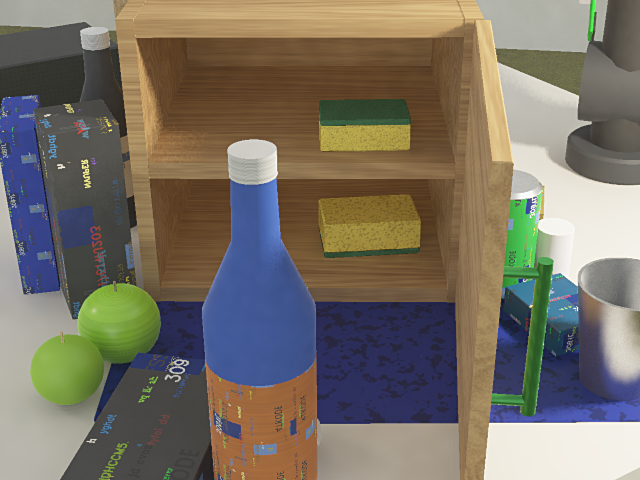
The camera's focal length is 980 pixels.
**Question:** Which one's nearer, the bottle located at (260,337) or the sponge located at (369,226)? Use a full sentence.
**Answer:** Depth-wise, of the bottle located at (260,337) and the sponge located at (369,226), the nearer is the bottle.

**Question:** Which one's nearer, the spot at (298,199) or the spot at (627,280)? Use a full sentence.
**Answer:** Depth-wise, of the spot at (298,199) and the spot at (627,280), the nearer is the spot at (627,280).

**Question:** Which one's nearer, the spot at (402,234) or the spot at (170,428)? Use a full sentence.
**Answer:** Depth-wise, of the spot at (402,234) and the spot at (170,428), the nearer is the spot at (170,428).

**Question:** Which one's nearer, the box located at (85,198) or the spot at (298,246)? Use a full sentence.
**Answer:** Depth-wise, of the box located at (85,198) and the spot at (298,246), the nearer is the box located at (85,198).

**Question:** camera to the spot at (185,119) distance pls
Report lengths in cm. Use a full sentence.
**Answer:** From the viewpoint of this photo, the spot at (185,119) is 103.8 cm away.

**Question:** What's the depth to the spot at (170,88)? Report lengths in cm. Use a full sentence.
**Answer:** Seen from the camera, the spot at (170,88) lies at a depth of 106.6 cm.

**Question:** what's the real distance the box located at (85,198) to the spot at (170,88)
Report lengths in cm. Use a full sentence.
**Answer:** Measured point to point, the box located at (85,198) and the spot at (170,88) are 19.3 cm apart.

